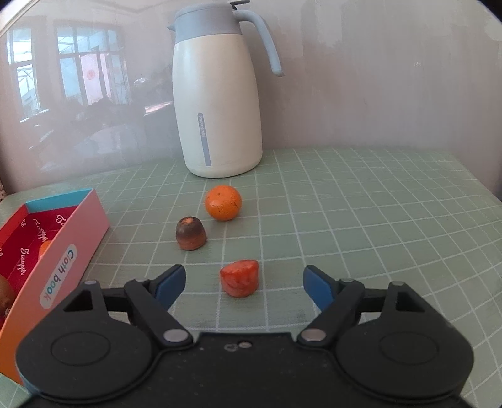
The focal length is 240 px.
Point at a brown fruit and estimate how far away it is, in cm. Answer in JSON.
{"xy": [190, 234], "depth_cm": 21.9}
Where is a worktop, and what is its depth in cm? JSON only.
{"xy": [361, 220], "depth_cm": 24.0}
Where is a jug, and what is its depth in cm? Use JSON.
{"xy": [216, 94], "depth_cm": 28.0}
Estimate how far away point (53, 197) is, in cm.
24.9
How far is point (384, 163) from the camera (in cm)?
34.8
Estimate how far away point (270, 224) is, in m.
0.250
